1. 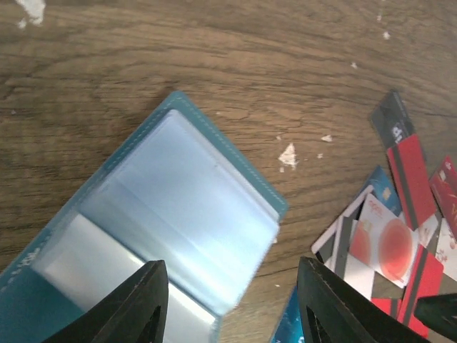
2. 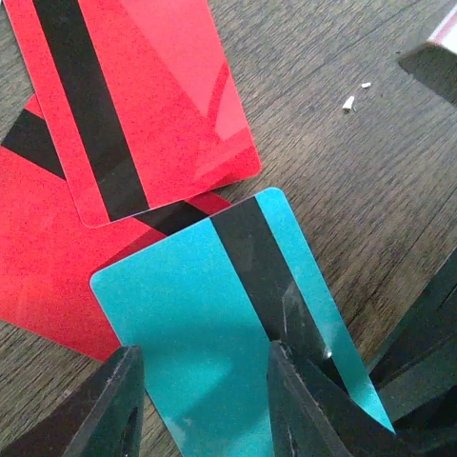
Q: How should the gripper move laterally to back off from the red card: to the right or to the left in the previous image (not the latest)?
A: Left
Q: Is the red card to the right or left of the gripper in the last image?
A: Left
